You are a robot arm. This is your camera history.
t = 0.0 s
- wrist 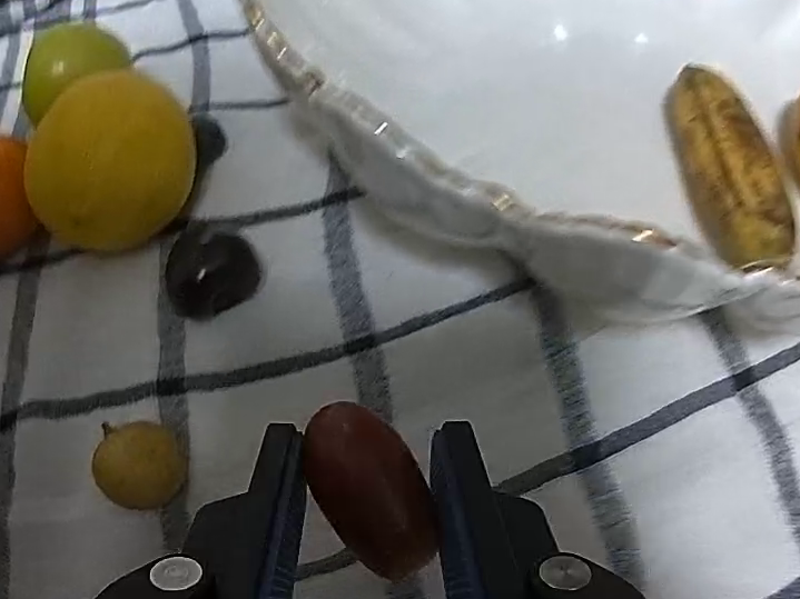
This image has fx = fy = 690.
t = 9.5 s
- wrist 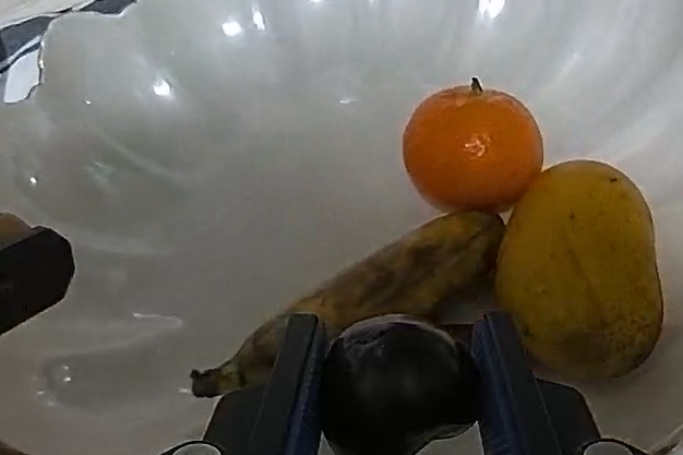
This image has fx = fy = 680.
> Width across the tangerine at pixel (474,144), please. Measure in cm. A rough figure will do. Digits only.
5
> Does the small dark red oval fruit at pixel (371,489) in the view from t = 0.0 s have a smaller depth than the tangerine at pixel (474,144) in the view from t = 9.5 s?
Yep.
